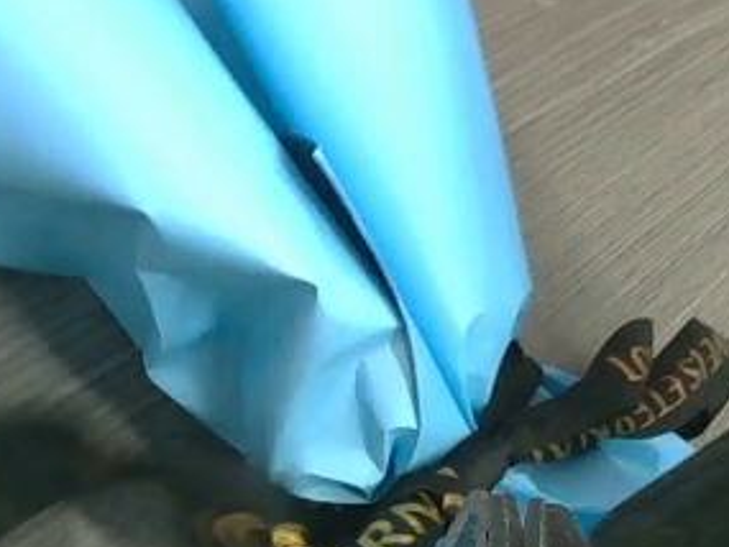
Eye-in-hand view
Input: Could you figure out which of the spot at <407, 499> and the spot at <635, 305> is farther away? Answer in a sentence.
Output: The farther one is the spot at <635, 305>.
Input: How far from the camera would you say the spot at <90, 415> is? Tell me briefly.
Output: 22.6 centimeters from the camera.
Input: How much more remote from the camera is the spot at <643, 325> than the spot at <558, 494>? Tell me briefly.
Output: Roughly 3.4 centimeters farther from the camera.
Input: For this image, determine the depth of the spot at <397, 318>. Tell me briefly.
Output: Roughly 19.1 centimeters from the viewpoint.
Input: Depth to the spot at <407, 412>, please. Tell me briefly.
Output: Roughly 19.1 centimeters from the viewpoint.
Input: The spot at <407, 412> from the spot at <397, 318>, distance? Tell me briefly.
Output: Around 1.8 centimeters, point to point.
